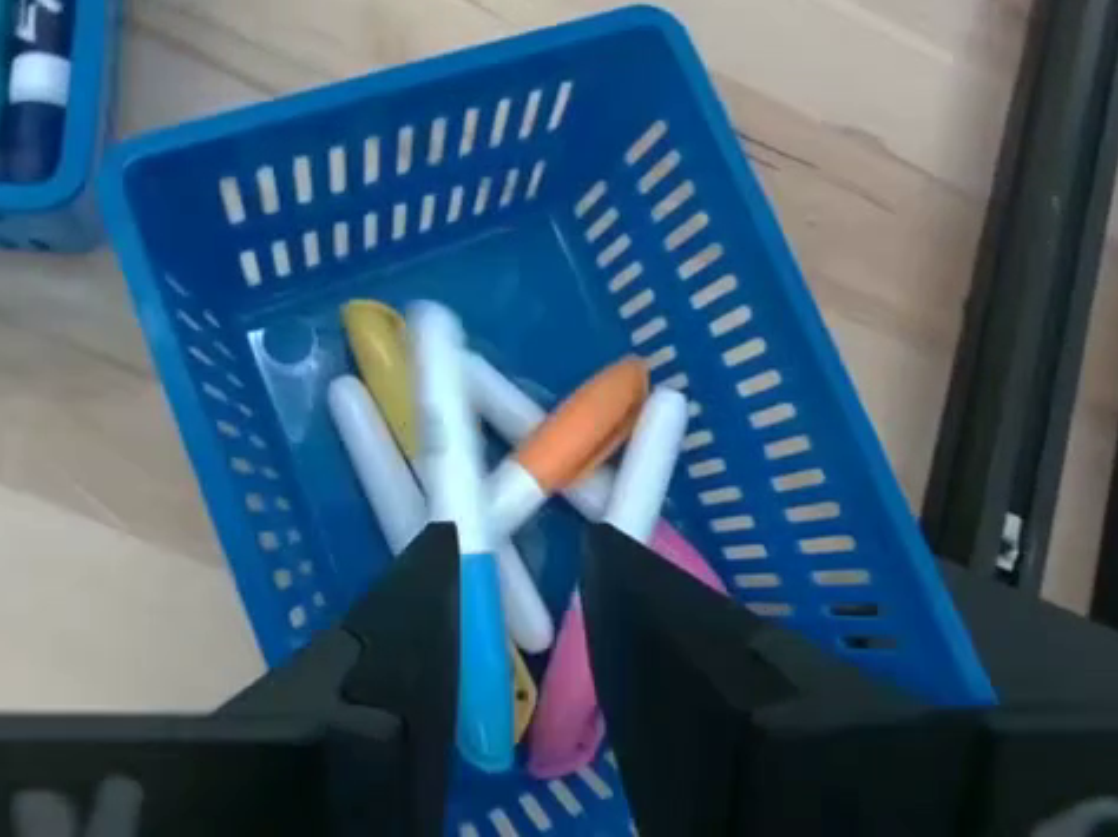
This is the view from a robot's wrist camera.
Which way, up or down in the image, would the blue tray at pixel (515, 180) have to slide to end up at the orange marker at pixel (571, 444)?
Down
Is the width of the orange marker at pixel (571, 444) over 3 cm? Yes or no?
No
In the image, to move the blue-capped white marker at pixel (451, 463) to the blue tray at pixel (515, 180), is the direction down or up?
Up
